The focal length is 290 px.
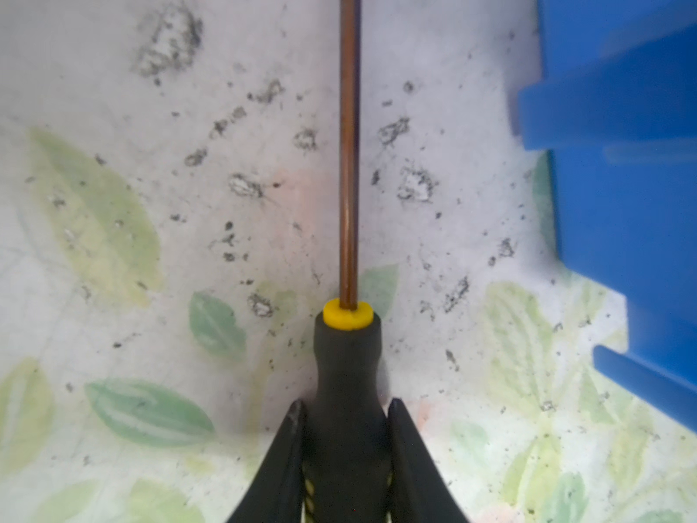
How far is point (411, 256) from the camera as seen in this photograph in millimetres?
91

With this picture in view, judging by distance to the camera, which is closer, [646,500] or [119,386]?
[119,386]

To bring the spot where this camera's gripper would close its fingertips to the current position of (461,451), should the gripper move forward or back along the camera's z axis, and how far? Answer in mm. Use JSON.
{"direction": "forward", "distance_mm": 19}

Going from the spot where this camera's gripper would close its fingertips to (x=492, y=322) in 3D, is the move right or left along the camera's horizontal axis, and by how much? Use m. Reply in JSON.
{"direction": "right", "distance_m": 0.050}

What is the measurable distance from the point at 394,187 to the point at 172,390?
0.087m

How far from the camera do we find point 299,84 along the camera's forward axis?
7.4 centimetres

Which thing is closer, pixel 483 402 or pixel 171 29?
pixel 171 29

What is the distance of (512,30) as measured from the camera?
0.080m

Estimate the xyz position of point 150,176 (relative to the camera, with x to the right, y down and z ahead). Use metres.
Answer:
(-0.050, -0.020, 0.074)

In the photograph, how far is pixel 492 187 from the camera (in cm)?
9.0

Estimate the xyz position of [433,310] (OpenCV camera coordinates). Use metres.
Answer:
(0.028, 0.015, 0.097)

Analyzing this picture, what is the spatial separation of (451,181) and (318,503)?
3.60 inches

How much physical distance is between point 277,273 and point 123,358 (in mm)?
48

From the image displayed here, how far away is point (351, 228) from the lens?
0.266ft

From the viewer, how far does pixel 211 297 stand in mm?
84

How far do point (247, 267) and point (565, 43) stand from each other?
0.100 metres

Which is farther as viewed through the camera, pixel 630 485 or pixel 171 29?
pixel 630 485

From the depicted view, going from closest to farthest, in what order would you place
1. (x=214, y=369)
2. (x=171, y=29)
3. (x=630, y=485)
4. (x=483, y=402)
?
1. (x=171, y=29)
2. (x=214, y=369)
3. (x=483, y=402)
4. (x=630, y=485)

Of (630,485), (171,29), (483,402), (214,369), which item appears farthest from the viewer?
(630,485)

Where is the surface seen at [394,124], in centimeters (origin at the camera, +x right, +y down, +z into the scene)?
(1.3, -3.6, 8.1)

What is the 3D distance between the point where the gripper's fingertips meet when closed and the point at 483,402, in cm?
5.3

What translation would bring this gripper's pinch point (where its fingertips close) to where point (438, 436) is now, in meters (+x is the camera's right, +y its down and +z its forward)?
(0.034, 0.012, 0.015)

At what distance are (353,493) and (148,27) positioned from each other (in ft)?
0.384

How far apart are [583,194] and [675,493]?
16.8 cm

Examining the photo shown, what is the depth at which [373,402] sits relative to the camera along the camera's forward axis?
0.268 feet

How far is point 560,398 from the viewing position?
11.6 cm

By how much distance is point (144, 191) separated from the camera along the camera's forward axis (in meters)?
0.074
